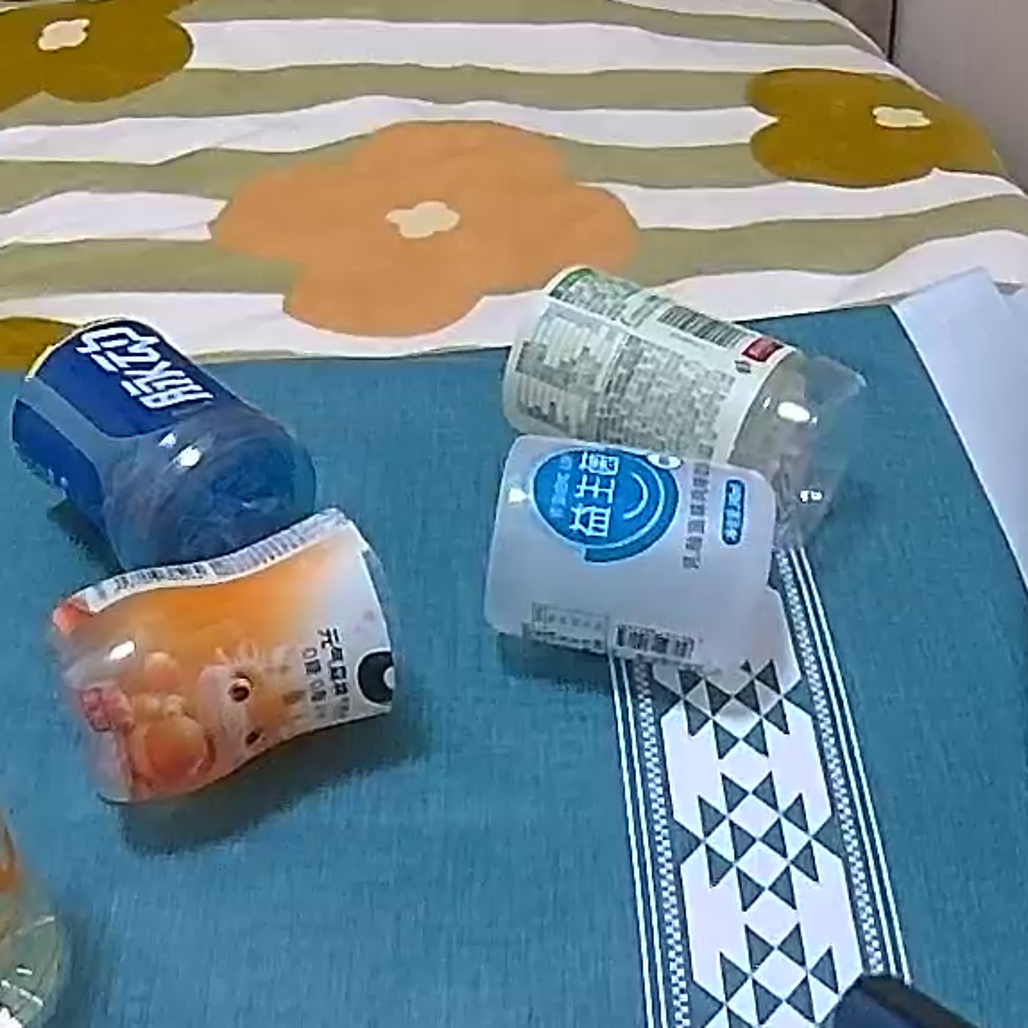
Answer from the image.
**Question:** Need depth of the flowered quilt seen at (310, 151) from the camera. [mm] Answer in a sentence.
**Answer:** The flowered quilt seen at (310, 151) sits 968 mm from the camera.

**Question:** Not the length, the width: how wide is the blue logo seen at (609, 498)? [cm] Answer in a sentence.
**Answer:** The real-world width of the blue logo seen at (609, 498) is close to 3.9 cm.

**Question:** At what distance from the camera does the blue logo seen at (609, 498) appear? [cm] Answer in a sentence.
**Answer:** The blue logo seen at (609, 498) has a depth from the camera of 35.7 cm.

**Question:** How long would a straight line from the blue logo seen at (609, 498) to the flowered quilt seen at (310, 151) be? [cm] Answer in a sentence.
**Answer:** The blue logo seen at (609, 498) and the flowered quilt seen at (310, 151) sit about 71.6 cm from each other.

